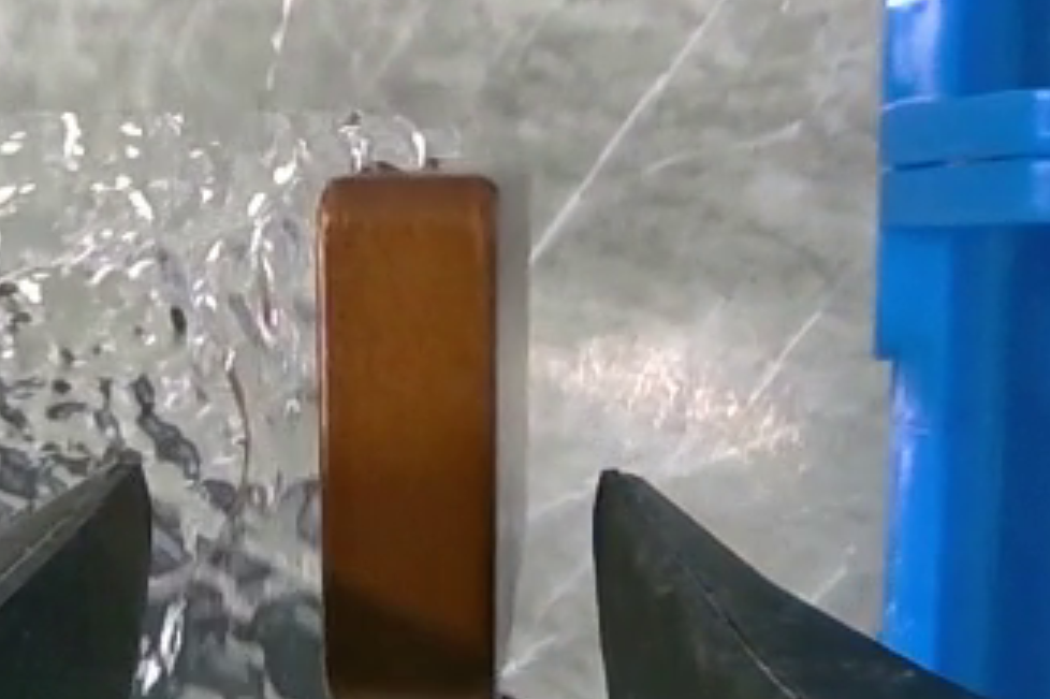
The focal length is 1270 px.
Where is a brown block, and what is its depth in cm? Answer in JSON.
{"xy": [410, 249], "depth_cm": 12.8}
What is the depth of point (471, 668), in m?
0.133
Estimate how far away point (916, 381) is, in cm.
27.5
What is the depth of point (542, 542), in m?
0.389
